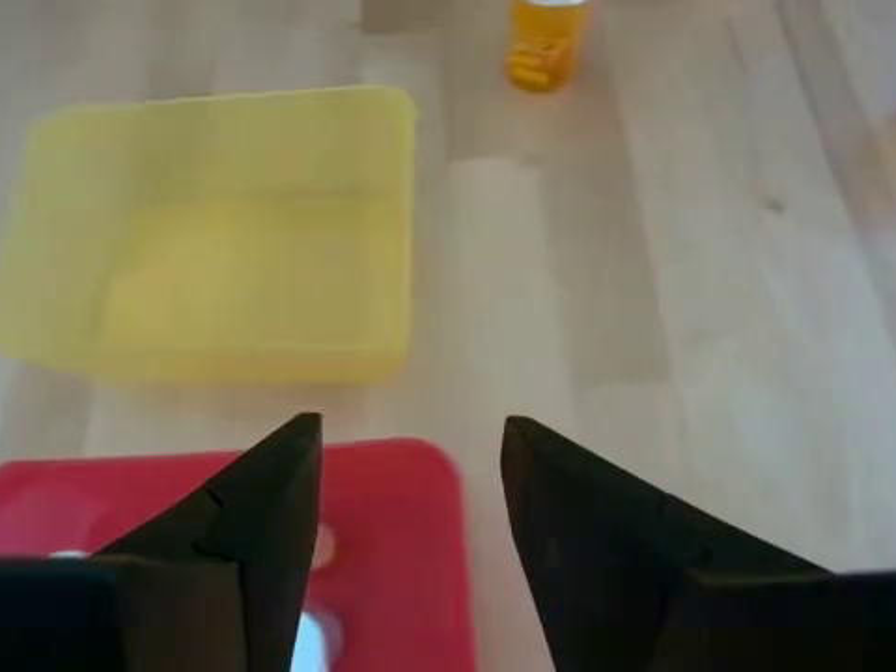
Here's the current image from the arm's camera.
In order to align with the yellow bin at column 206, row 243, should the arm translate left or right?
left
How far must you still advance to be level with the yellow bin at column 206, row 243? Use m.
~0.231m
